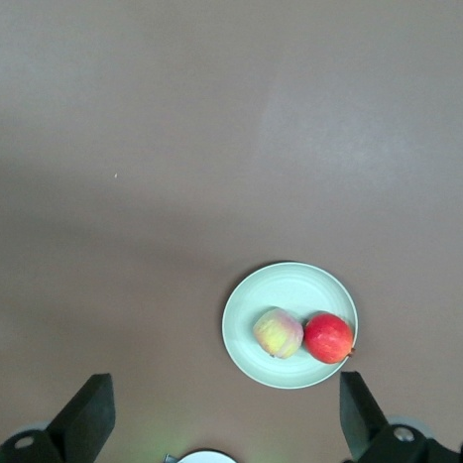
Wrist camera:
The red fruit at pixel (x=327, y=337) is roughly 7.8 cm across.
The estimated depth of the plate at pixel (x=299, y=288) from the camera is 64.4 cm.
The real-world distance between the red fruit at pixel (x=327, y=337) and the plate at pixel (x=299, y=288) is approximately 9.5 cm.
